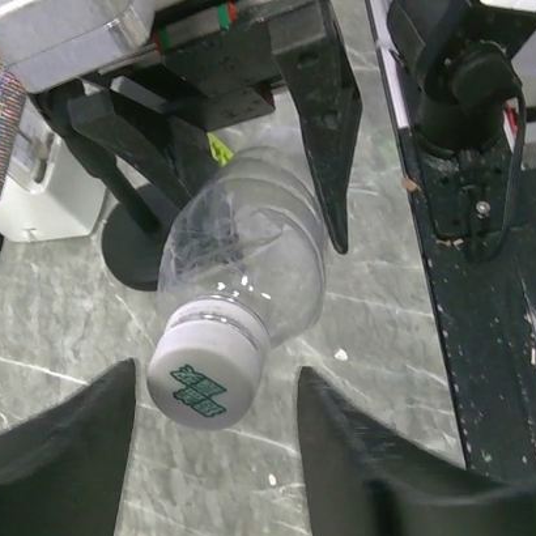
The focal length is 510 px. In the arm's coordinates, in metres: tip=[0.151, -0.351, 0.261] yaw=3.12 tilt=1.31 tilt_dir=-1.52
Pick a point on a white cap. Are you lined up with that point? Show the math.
White cap: at (208, 360)
Where the gripper would land if lowered straight down: (217, 377)
Error right in the picture ~ 0.005 m
Error up in the picture ~ -0.002 m
Picture right, in the arm's axes = (cos(yaw), sin(yaw)) = (cos(3.12), sin(3.12)) = (-1.000, 0.022)
Picture up, in the arm's axes = (-sin(yaw), cos(yaw)) = (-0.022, -1.000)
Move = error right * picture right + error up * picture up = 0.005 * (-1.000, 0.022) + (-0.002) * (-0.022, -1.000) = (-0.005, 0.002) m
New position = tip + move = (0.151, -0.351) + (-0.005, 0.002) = (0.146, -0.349) m
Distance to move = sqrt((-0.005)**2 + 0.002**2) = 0.005 m
Lined up (within 0.02 m)? 0.005 < 0.02, so yes
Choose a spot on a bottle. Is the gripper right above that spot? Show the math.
Bottle: at (243, 275)
Where the gripper would land if lowered straight down: (217, 377)
Error right in the picture ~ 0.010 m
Error up in the picture ~ 0.029 m
Picture right, in the arm's axes = (cos(yaw), sin(yaw)) = (cos(3.12), sin(3.12)) = (-1.000, 0.022)
Picture up, in the arm's axes = (-sin(yaw), cos(yaw)) = (-0.022, -1.000)
Move = error right * picture right + error up * picture up = 0.010 * (-1.000, 0.022) + 0.029 * (-0.022, -1.000) = (-0.011, -0.029) m
New position = tip + move = (0.151, -0.351) + (-0.011, -0.029) = (0.140, -0.380) m
Distance to move = sqrt((-0.011)**2 + (-0.029)**2) = 0.031 m
Lined up (within 0.02 m)? 0.031 >= 0.02, so no
